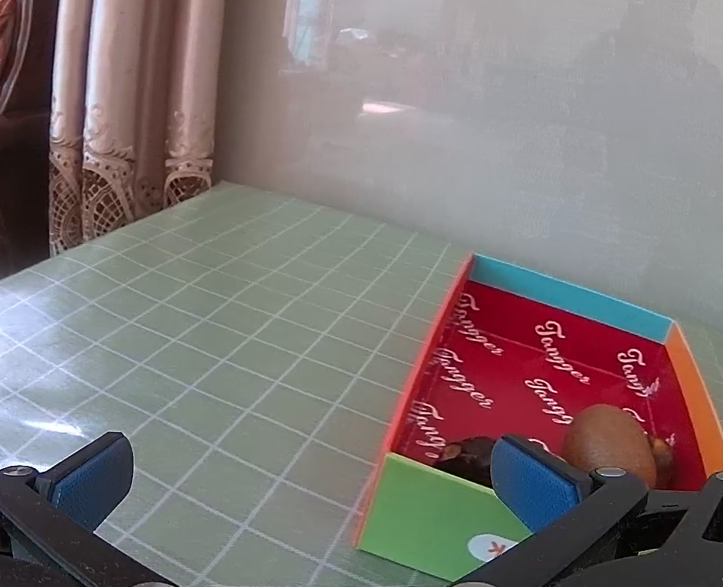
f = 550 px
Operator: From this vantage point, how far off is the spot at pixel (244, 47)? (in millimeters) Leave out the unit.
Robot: 642
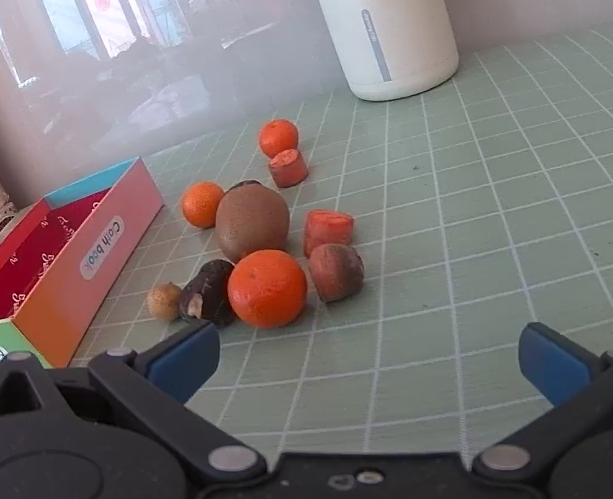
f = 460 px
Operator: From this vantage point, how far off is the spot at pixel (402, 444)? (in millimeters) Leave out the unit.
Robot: 163
